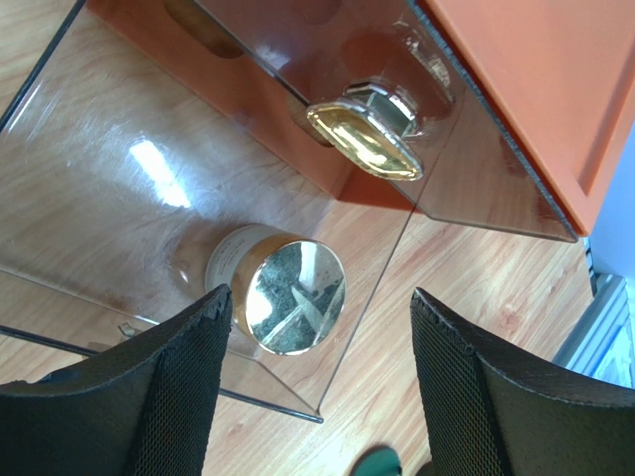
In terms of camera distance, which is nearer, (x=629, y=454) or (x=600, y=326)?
(x=629, y=454)

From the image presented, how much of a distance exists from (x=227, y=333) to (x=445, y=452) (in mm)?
76

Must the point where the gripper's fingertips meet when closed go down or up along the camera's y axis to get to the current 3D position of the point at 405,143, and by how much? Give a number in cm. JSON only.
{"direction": "up", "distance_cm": 4.9}

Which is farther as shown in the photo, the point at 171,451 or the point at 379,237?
the point at 379,237

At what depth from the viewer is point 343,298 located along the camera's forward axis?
21.2cm

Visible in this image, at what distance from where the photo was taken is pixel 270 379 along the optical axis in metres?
0.260

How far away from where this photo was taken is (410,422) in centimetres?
34.8

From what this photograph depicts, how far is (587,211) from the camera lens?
144 millimetres

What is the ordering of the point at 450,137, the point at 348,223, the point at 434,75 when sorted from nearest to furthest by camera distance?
1. the point at 434,75
2. the point at 450,137
3. the point at 348,223

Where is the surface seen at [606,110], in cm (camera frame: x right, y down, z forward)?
(10.2, -4.5, 15.0)

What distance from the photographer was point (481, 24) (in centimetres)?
10.0

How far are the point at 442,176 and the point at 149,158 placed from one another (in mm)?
133

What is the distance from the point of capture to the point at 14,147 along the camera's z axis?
171mm

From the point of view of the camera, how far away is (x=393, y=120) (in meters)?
0.122

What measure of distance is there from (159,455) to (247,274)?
106 millimetres

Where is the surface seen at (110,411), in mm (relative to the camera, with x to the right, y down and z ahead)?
(-31, 26, 64)

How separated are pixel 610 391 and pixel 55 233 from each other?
199 millimetres

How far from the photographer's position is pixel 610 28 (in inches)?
5.64

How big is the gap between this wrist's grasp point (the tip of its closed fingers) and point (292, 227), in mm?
109

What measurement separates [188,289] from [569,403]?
19.5 centimetres

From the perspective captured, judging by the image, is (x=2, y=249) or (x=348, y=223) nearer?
(x=2, y=249)

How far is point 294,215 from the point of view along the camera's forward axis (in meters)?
0.253

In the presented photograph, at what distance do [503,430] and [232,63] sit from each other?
204mm

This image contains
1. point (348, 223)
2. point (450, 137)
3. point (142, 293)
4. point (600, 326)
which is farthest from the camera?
point (600, 326)

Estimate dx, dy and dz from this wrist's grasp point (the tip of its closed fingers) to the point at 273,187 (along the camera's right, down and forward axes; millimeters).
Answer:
(-26, -49, 94)

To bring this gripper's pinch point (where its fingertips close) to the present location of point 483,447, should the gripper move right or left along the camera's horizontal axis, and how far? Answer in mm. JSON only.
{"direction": "right", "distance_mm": 31}

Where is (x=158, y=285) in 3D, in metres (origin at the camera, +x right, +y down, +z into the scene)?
(-0.079, 0.023, 0.212)
